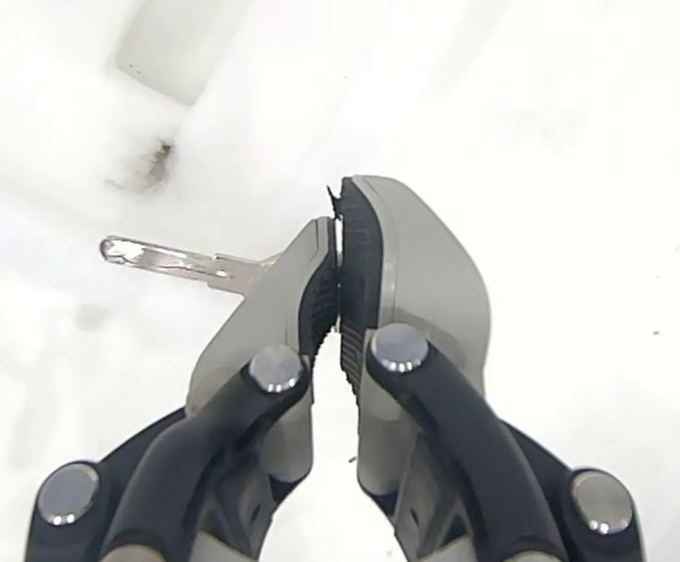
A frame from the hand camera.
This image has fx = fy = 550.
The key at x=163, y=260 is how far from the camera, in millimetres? 145 millimetres.
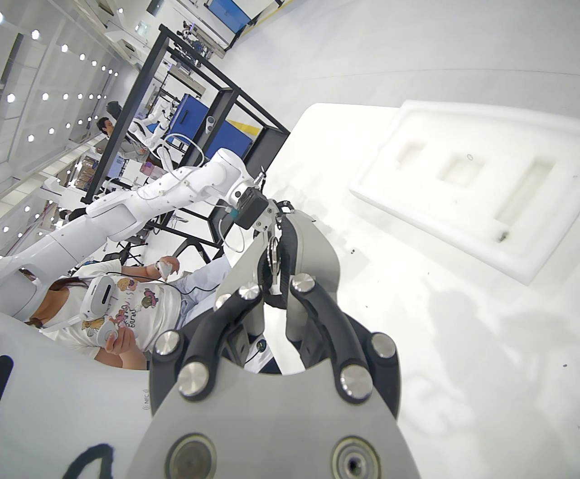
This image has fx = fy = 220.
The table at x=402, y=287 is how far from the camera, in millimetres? 342 millimetres.
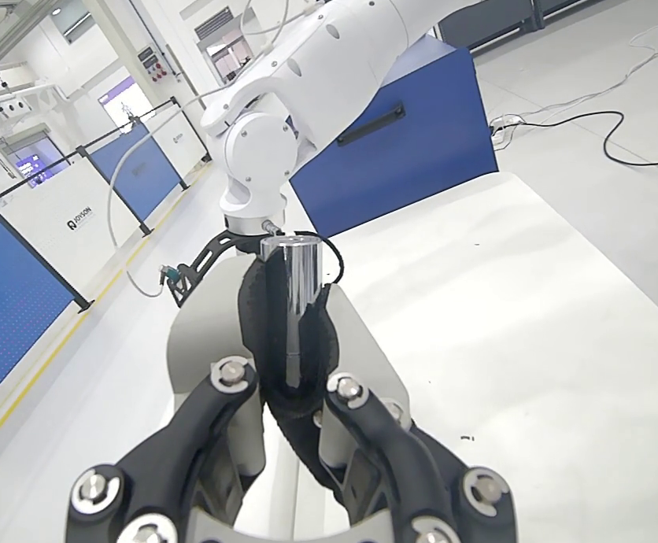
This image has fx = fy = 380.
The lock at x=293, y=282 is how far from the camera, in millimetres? 123 millimetres.
